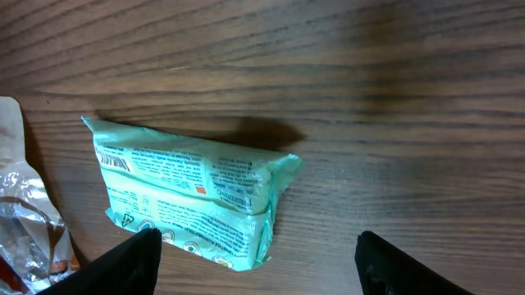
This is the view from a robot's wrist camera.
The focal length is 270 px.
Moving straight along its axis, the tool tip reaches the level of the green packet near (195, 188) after 47mm.
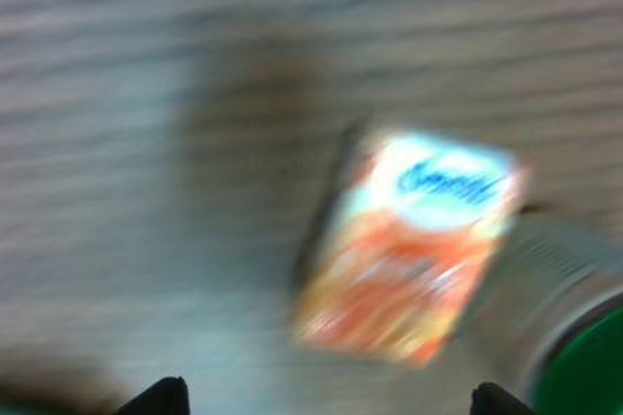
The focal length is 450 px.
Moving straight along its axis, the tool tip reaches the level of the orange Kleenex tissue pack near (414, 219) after 50mm.
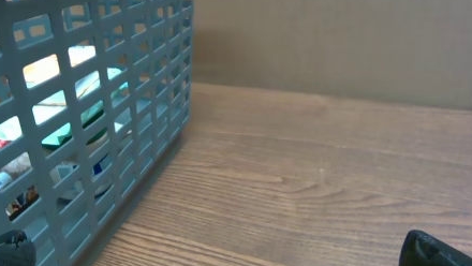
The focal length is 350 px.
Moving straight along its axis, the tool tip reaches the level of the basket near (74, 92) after 144mm.
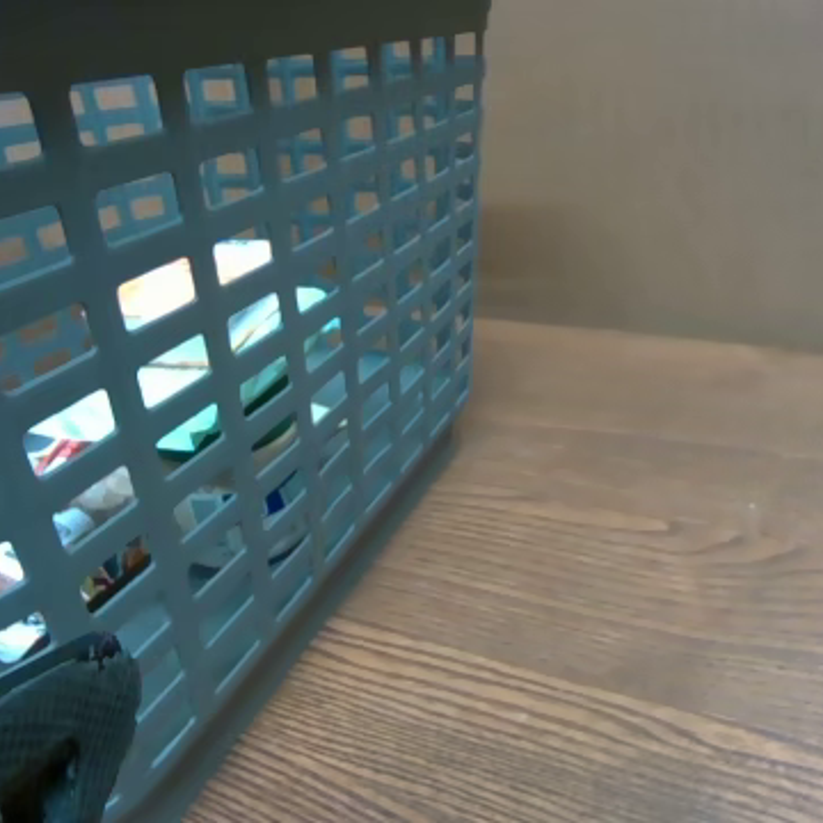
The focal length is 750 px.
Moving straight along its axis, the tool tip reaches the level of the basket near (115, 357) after 106mm.
